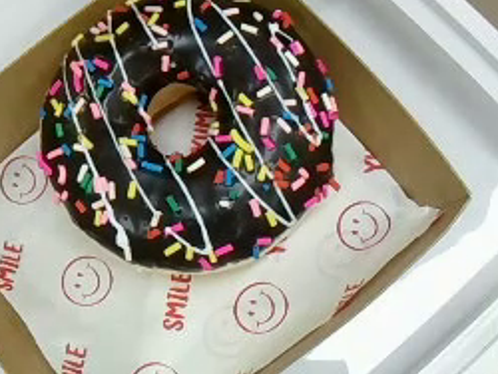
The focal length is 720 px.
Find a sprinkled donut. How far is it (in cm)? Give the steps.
Pixel: (206, 207)
Edge pixels: (72, 217), (303, 44)
Apparent size = √((303 − 72)² + (217 − 44)²) = 289 px
Physical size ≈ 9.0 cm
Depth = focal length × physical size ÷ apparent size = 720 × 9.0 ÷ 289 = 22.4 cm
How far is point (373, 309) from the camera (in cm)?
23.1
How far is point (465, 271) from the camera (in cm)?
22.5
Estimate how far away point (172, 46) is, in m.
0.216
